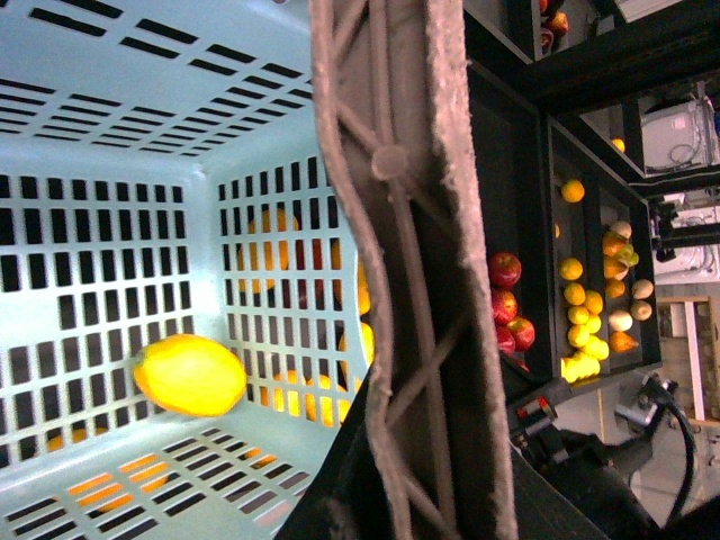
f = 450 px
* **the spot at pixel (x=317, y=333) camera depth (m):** 0.310
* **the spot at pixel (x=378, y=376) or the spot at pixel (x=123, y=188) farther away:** spot at pixel (x=123, y=188)
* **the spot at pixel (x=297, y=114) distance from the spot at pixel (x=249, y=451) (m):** 0.228
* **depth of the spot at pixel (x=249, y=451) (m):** 0.312
